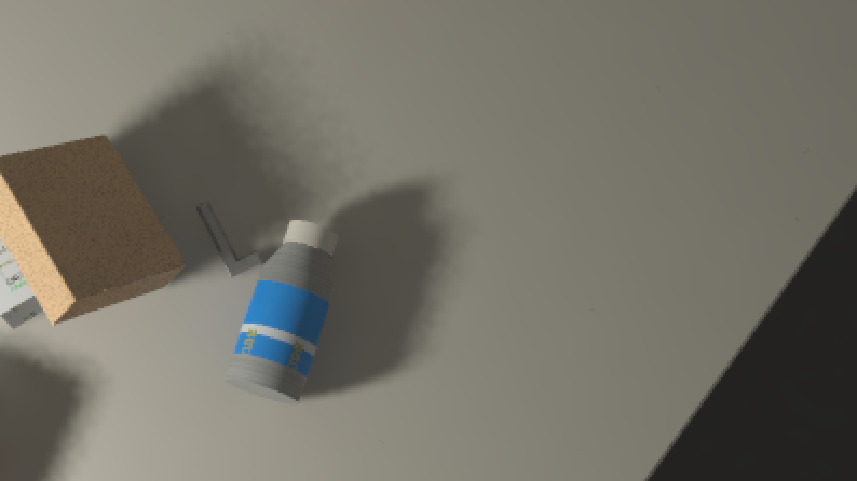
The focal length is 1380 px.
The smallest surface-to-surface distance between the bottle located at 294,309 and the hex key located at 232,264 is 1.0 centimetres.
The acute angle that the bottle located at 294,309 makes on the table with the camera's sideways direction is 74°.
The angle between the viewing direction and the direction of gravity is 16°.
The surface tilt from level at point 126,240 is 42°.
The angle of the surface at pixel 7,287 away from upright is 90°.
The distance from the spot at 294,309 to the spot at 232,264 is 6.3 centimetres.
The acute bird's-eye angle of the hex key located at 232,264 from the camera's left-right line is 61°.
